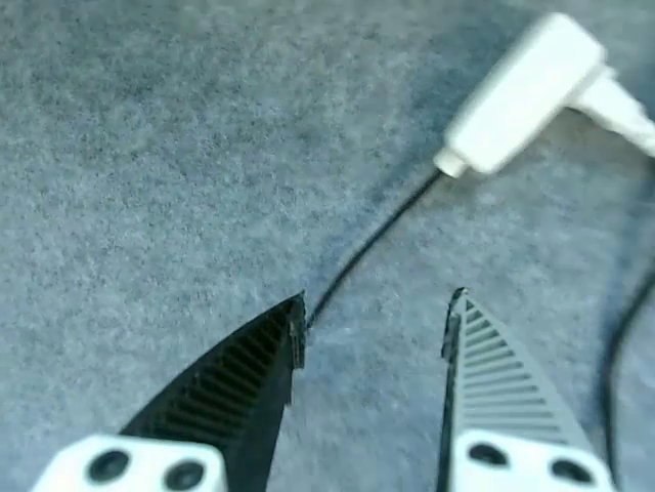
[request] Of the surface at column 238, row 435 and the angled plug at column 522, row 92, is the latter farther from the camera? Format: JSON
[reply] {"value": true}
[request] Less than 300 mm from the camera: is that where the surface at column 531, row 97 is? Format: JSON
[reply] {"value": true}
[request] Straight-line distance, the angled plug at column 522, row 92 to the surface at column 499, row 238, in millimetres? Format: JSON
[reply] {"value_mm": 62}
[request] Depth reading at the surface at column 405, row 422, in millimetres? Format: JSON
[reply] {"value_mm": 212}
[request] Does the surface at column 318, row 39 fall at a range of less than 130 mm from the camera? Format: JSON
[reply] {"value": false}
